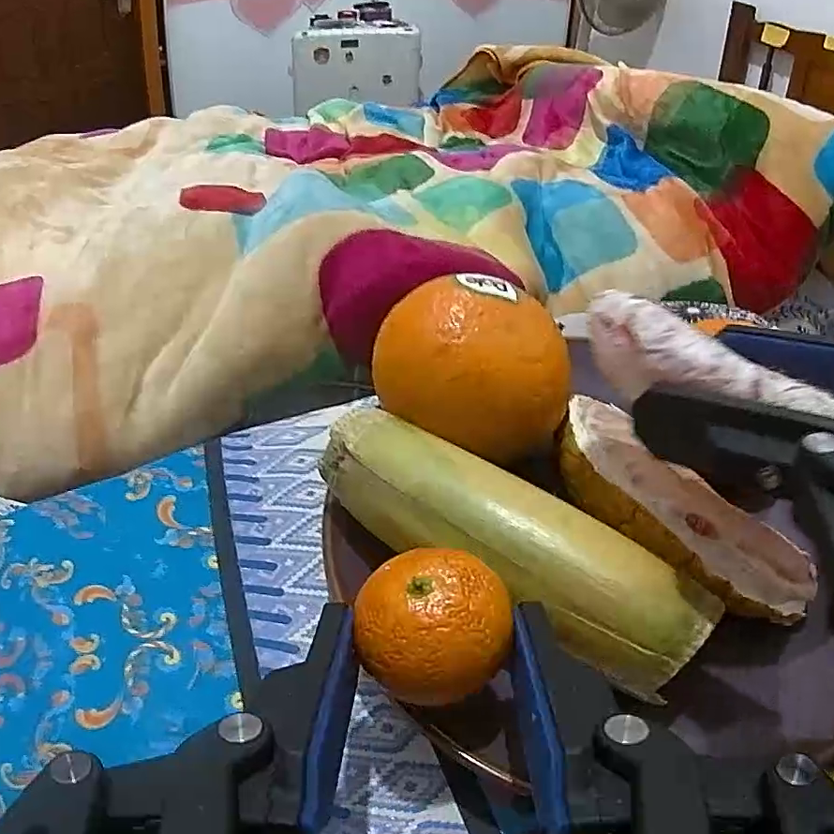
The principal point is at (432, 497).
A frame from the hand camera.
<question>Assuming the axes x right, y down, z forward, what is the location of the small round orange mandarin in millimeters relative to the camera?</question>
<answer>(-1, 28, 105)</answer>
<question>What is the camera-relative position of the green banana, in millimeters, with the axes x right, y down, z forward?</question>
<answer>(18, 15, 139)</answer>
